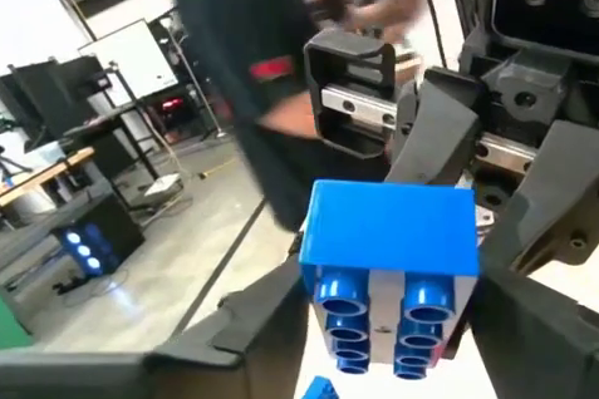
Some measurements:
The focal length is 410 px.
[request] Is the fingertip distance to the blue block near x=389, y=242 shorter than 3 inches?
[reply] yes
